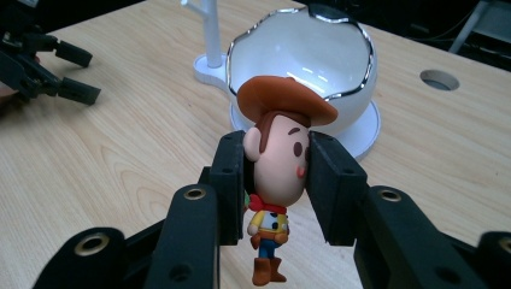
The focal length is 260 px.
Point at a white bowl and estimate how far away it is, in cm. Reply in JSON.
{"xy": [316, 37], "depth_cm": 23.1}
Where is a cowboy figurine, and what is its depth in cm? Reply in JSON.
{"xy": [285, 107], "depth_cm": 9.8}
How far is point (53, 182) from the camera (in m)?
0.250
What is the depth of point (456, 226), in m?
0.219
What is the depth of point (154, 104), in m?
0.326
